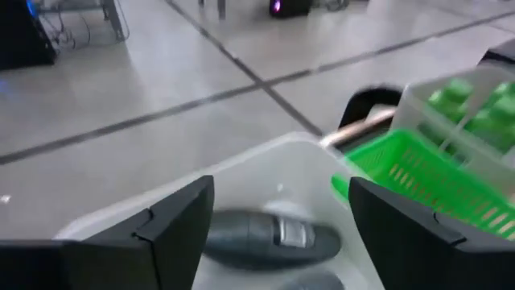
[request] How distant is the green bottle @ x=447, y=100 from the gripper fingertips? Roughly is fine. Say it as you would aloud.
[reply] Twenty-six centimetres.
